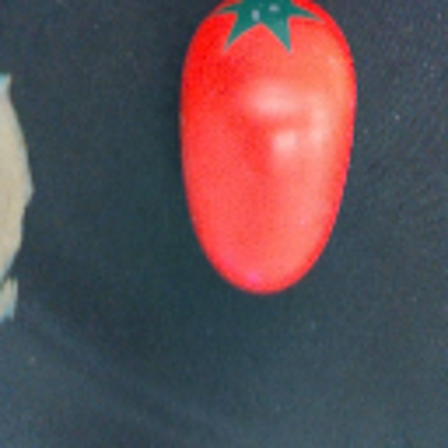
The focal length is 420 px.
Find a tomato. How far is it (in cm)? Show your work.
Position in the image: (267, 103)
Edge pixels: (183, 147), (348, 147)
Apparent span = 348 - 183 = 165 px
Physical span: about 4.8 cm
Depth = focal length * physical span / apparent span = 420 * 4.8 / 165 = 12.2 cm
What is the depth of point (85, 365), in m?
0.203
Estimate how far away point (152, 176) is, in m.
0.163
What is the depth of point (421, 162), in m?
0.163
